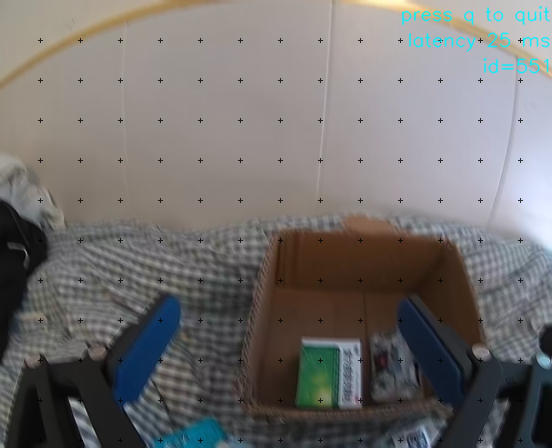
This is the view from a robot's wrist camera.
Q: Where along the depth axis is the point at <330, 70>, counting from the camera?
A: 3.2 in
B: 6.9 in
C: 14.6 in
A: C
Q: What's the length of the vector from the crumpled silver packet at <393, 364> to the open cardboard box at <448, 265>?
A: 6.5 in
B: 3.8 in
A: A
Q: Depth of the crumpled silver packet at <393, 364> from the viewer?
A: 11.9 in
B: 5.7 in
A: A
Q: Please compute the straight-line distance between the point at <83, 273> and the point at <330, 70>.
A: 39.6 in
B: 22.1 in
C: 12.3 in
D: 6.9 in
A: B
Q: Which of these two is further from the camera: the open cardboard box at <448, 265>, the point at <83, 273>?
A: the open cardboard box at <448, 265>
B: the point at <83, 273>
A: B
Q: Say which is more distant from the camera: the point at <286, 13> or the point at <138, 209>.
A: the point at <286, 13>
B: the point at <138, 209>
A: B
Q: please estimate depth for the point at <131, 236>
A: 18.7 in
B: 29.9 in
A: A
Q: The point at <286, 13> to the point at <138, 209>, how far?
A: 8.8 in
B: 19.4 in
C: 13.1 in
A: B
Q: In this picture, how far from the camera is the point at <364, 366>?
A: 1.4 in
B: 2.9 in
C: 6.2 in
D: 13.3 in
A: D
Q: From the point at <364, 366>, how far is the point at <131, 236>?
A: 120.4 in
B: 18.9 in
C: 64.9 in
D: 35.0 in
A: B
